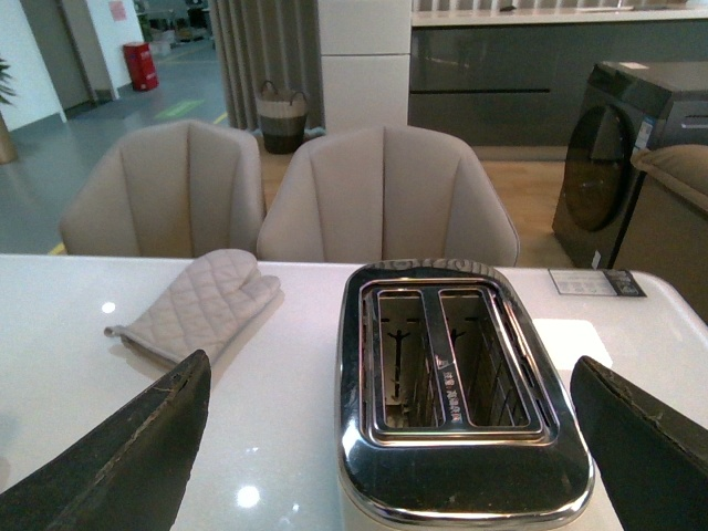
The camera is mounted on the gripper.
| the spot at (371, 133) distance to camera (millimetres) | 897 |
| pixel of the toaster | (460, 387) |
